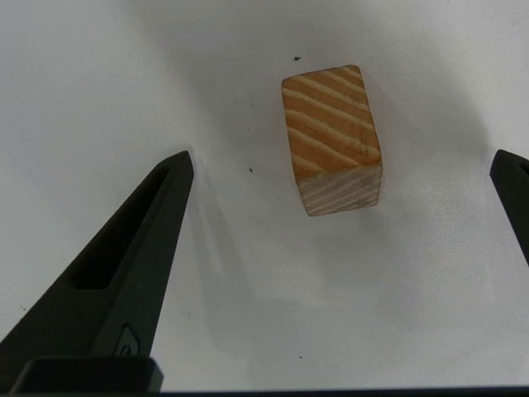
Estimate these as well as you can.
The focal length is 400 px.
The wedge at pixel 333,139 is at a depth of 11cm.
